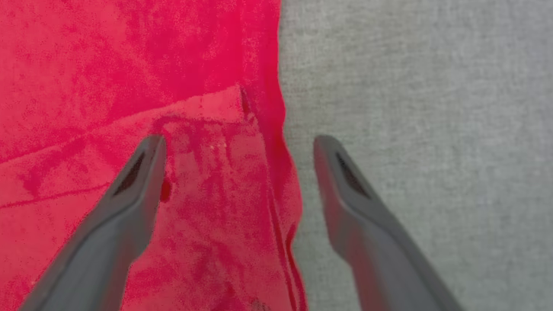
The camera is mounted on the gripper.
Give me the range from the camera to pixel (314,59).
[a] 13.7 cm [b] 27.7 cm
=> a
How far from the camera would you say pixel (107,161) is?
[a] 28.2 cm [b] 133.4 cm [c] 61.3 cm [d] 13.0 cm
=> d
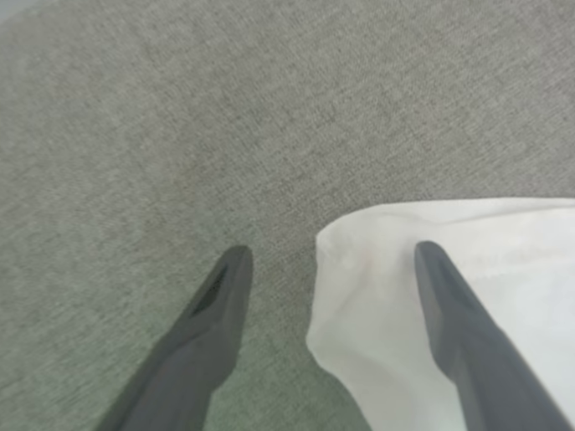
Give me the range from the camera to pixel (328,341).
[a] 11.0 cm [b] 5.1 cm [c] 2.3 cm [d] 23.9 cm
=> a
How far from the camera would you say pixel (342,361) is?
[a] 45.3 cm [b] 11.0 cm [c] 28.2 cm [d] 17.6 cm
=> b
